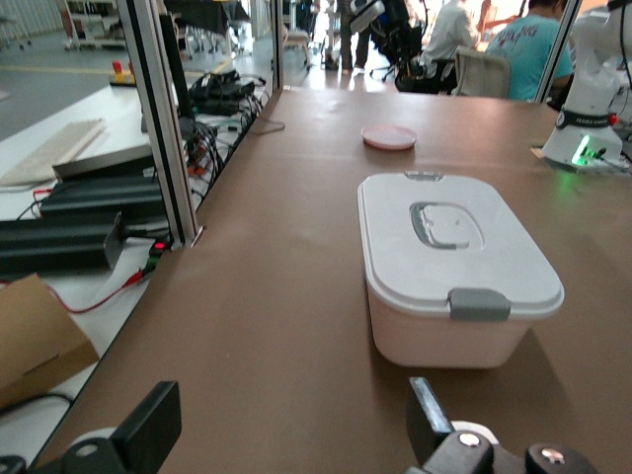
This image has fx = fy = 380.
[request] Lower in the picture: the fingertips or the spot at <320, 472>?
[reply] The spot at <320, 472>.
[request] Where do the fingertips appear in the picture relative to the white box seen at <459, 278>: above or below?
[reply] Below.
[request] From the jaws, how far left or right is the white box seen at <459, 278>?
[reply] Right 18 cm.
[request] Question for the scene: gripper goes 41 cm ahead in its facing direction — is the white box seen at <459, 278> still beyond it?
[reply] Nope.
